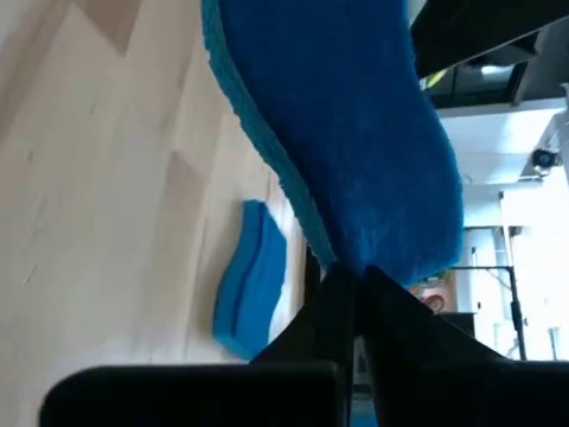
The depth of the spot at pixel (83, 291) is 15 cm.
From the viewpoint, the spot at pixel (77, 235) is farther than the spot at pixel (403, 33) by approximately 5 cm.
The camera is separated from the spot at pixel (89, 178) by 15 cm.
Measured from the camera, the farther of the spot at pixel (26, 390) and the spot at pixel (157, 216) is the spot at pixel (157, 216).
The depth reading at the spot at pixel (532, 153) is 385 cm.
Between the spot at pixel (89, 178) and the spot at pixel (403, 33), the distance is 12 cm.
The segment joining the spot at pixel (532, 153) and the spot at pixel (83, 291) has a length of 466 cm.
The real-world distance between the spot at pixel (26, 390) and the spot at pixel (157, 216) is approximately 9 cm.
